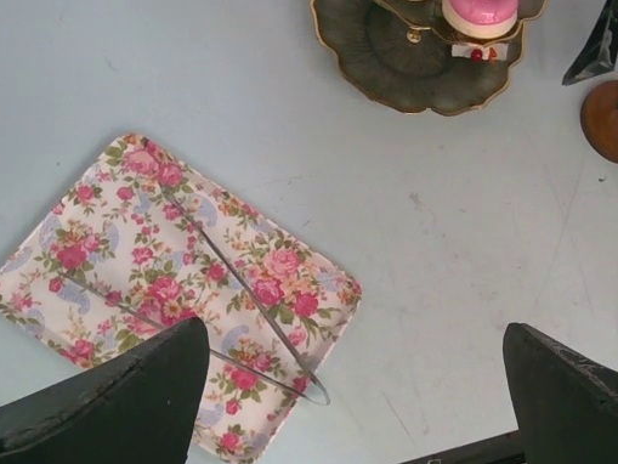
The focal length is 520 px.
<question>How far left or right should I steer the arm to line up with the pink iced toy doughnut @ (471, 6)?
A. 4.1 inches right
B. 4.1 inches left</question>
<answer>A</answer>
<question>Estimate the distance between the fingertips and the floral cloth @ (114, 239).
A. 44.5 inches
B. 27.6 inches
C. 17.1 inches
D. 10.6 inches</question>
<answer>C</answer>
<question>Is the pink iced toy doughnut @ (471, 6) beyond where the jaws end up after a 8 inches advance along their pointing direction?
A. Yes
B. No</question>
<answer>A</answer>
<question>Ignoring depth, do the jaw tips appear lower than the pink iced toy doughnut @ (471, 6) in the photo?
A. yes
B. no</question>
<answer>A</answer>
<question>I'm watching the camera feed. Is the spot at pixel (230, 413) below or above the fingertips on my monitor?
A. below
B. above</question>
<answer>A</answer>
